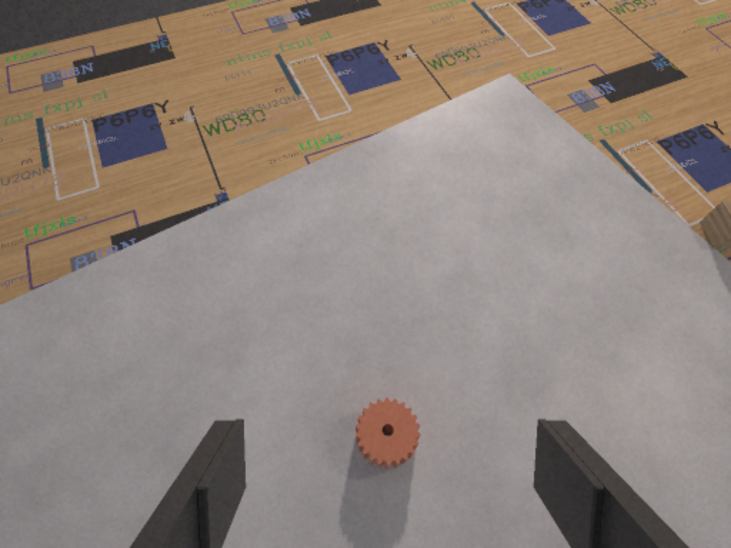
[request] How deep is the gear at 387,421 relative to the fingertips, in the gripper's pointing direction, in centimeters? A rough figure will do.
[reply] Close to 13 cm.
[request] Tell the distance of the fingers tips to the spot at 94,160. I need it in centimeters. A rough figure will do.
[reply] Close to 39 cm.
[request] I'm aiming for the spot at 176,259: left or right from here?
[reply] Looks like left.
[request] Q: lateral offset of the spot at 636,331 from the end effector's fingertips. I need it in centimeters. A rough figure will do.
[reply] 19 cm to the right.
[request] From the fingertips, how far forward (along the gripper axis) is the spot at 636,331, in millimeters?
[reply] Close to 186 mm.
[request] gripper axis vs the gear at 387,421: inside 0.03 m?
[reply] nope
